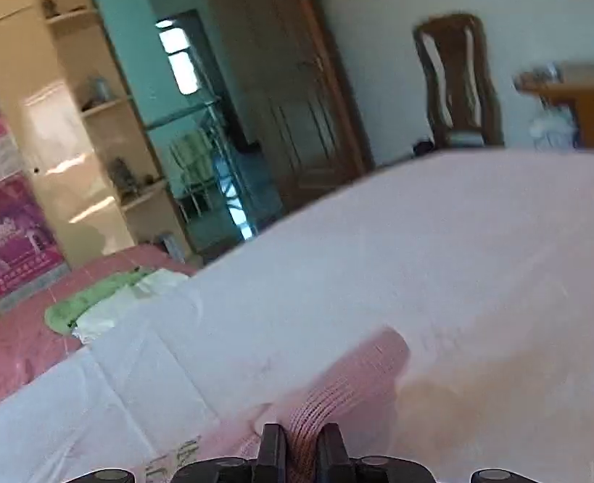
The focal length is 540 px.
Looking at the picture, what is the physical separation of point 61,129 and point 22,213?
0.408 meters

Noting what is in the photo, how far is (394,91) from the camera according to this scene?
2487 mm

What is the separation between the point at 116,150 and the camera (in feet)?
8.373

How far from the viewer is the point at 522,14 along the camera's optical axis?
5.702 ft

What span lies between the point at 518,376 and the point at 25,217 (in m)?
2.373

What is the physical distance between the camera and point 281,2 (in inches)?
106.70

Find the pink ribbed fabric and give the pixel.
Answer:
(350,384)

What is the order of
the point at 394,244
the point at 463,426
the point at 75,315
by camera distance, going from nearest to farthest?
the point at 463,426 < the point at 394,244 < the point at 75,315

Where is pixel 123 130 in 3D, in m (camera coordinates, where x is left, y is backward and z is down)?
(0.868, -2.621, -0.572)

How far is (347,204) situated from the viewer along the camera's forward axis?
473mm

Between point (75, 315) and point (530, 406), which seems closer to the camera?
point (530, 406)

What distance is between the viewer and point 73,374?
0.351 metres

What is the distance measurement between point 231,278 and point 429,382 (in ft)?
0.678

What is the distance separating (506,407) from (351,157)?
278.4cm

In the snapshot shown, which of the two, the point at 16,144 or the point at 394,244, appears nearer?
the point at 394,244

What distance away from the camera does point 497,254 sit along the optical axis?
30.2cm

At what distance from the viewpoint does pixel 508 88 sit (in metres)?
1.950

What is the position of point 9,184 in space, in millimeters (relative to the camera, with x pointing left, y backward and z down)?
(1253, -2142, -279)
